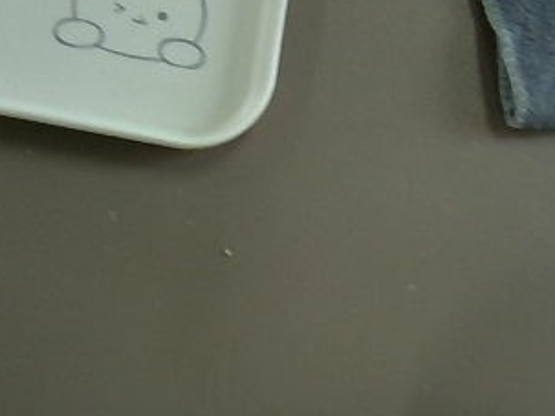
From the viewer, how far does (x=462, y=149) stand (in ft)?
1.169

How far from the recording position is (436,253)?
34.5 cm

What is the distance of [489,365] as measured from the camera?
13.23 inches

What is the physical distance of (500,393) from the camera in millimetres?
334

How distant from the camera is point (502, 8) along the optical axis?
0.362 m

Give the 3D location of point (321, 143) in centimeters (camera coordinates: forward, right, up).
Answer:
(35.1, 1.8, 2.6)

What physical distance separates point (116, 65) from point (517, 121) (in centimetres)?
16.6

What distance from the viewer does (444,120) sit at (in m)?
0.359

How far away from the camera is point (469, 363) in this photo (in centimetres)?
33.5

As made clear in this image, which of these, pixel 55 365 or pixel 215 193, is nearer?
pixel 55 365

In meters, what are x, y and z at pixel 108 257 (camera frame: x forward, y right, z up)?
(0.331, -0.065, -0.019)

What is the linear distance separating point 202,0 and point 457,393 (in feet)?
0.627

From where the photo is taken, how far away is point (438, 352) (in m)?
0.335

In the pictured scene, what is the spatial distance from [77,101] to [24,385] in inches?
4.45

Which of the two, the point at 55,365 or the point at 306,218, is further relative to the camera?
the point at 306,218

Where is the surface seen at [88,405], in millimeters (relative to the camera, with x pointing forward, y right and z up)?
(317, -71, -75)

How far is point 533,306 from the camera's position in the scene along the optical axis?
34.4cm

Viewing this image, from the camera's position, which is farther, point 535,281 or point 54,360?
point 535,281

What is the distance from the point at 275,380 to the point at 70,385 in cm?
7.8

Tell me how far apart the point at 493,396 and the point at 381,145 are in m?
0.112

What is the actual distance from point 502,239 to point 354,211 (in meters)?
0.063
